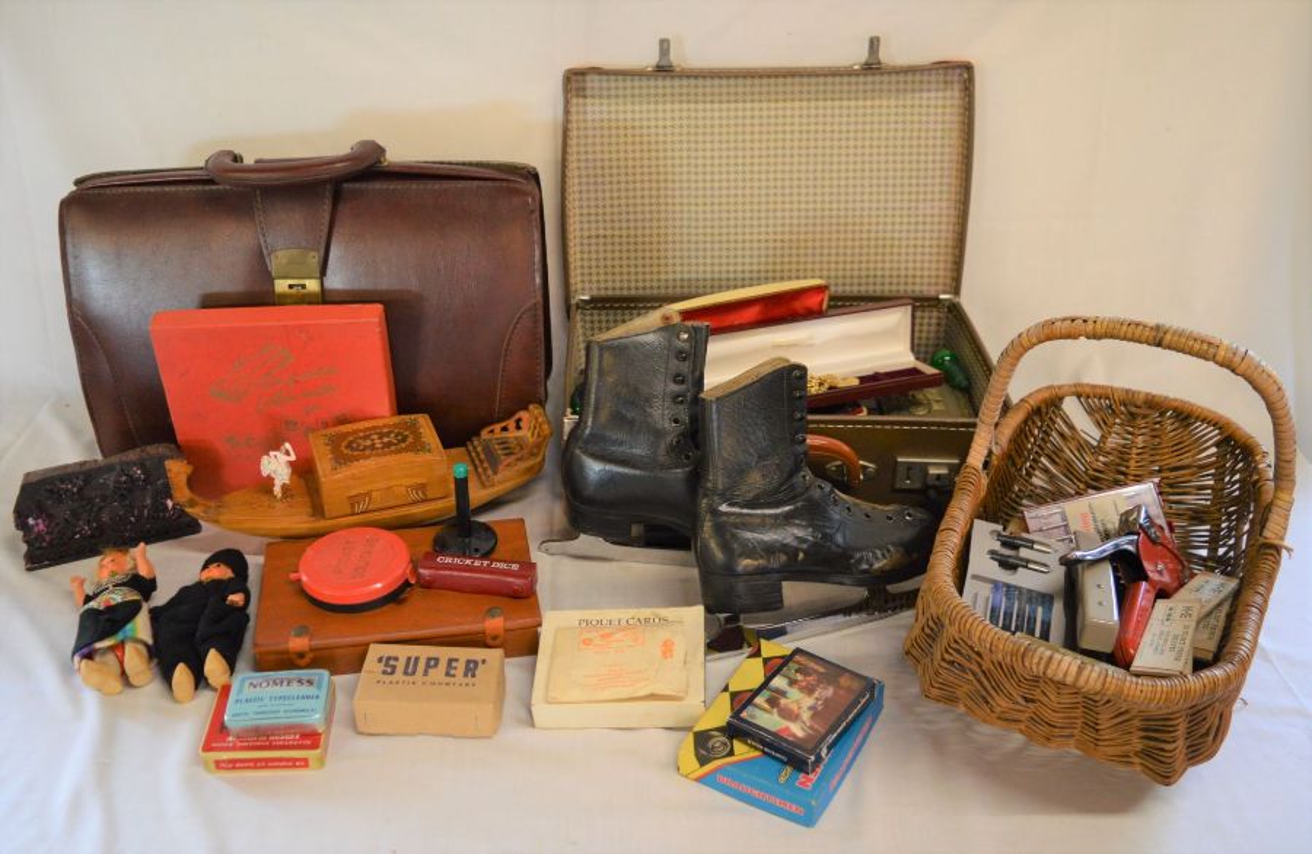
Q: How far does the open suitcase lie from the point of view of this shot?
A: 171 centimeters
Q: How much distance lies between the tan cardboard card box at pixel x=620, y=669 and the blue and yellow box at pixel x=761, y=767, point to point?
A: 15 centimeters
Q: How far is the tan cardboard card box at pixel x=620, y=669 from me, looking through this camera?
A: 131 centimeters
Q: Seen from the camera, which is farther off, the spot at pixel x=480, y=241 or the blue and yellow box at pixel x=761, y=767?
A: The spot at pixel x=480, y=241
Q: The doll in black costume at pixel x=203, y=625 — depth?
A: 135 centimeters
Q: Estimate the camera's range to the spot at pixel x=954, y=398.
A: 165 centimeters
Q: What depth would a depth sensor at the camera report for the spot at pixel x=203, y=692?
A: 133 centimeters
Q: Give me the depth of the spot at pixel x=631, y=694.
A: 129 centimeters
